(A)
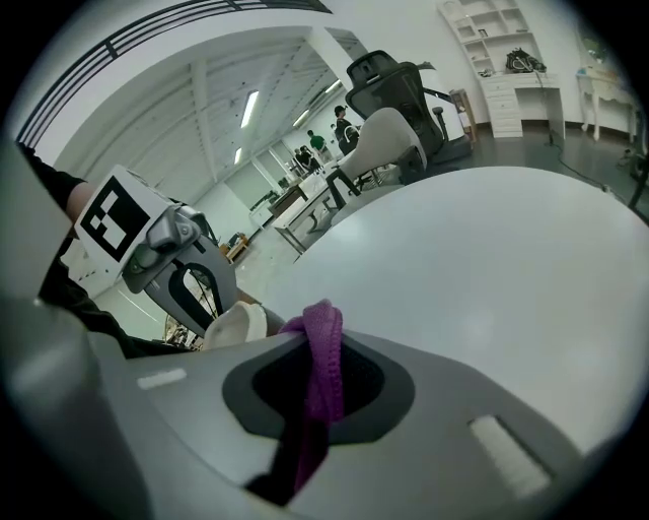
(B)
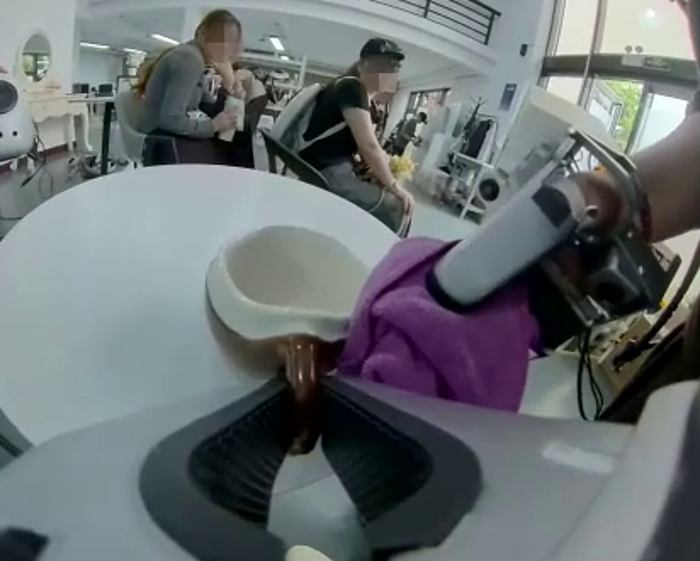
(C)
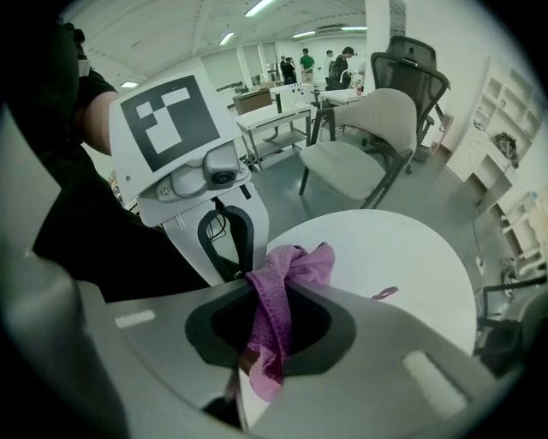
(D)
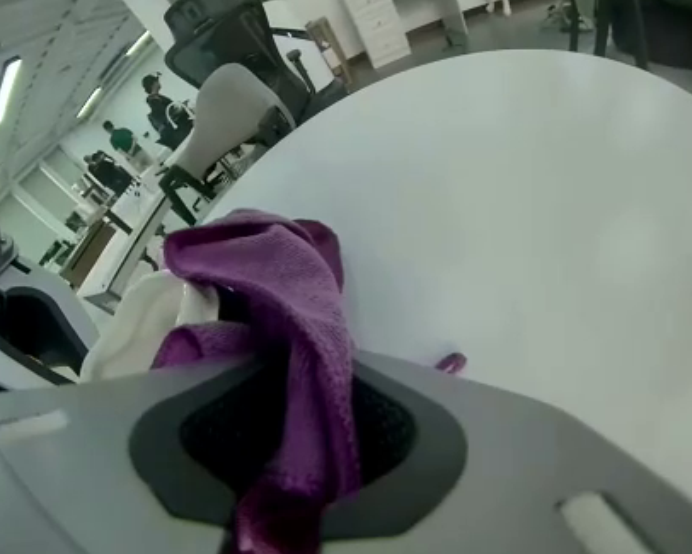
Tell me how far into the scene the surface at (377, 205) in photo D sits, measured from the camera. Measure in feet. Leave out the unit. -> 0.6
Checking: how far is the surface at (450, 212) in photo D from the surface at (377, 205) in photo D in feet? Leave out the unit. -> 0.2
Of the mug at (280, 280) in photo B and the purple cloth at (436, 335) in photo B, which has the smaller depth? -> purple cloth
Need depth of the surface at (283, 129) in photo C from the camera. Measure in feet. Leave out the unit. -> 5.0
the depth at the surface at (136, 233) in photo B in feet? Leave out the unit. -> 0.7
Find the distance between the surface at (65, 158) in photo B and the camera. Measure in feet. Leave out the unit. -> 5.1
